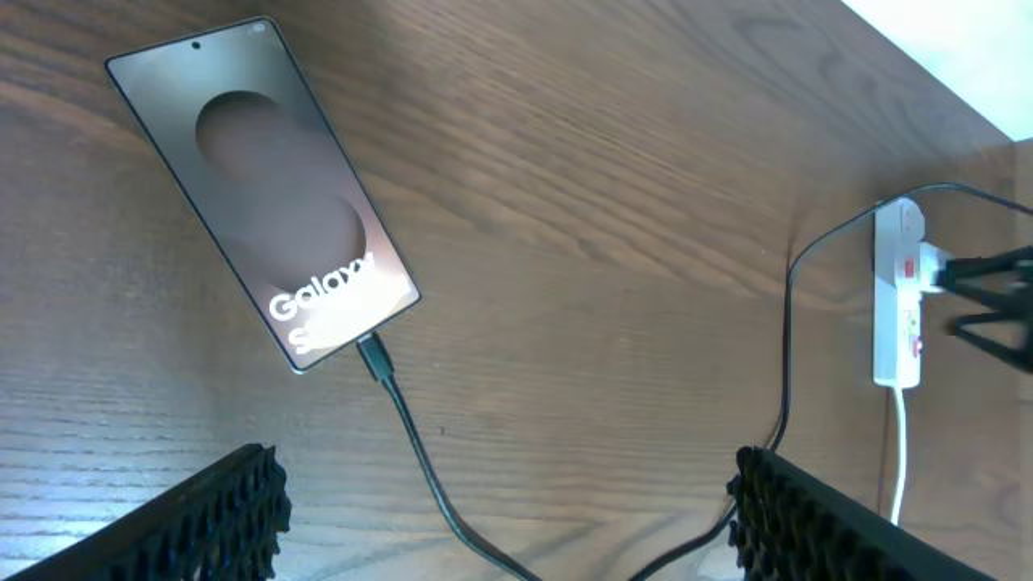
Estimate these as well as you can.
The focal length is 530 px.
Lengthwise, the phone comes in at around 16.1 centimeters.
From the viewpoint of this photo, the phone is 24.4 centimeters away.
The width across the phone works out to 7.5 centimeters.
